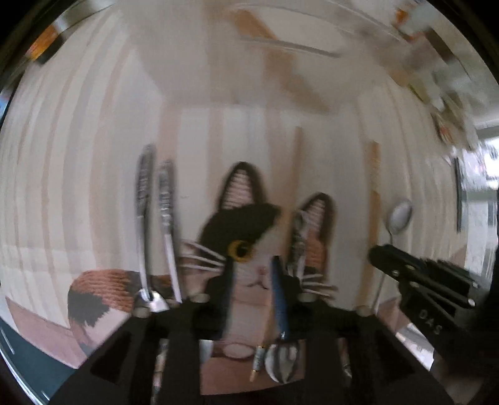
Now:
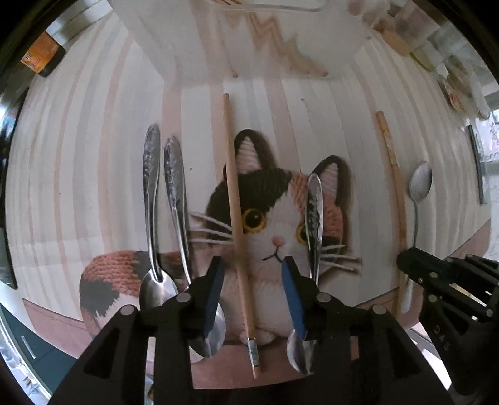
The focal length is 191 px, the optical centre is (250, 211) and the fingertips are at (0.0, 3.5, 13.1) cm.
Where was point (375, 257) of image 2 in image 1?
[348, 283]
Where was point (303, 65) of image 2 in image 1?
[306, 98]
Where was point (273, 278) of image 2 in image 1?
[257, 302]
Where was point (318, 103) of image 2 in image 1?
[314, 137]
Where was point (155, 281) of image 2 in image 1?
[145, 299]
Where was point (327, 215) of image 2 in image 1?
[310, 248]
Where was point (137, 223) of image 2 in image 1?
[128, 243]
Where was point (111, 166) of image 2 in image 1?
[102, 182]
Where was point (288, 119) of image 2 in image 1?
[283, 152]
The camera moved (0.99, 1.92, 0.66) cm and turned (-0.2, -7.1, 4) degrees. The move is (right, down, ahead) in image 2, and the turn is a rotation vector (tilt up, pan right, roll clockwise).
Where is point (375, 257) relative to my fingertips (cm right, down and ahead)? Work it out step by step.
Match in image 1: (348, 283)
Lens distortion: too large to triangulate
Depth ~ 13.0 cm
Right of the camera ~ 10.3 cm
Down from the camera ~ 3.8 cm
Offset = (right, down, depth) - fingertips = (10.3, 3.8, 13.0) - (0.0, 3.5, 13.1) = (10.3, 0.3, -0.1) cm
Between the fingers? no
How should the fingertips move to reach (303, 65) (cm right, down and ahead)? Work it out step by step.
Match in image 1: (306, 98)
Lens distortion: too large to triangulate
Depth ~ 11.2 cm
Right of the camera ~ 4.1 cm
Down from the camera ~ -11.5 cm
Offset = (right, down, depth) - fingertips = (4.1, -11.5, 11.2) - (0.0, 3.5, 13.1) = (4.1, -15.0, -1.9) cm
Between the fingers? no
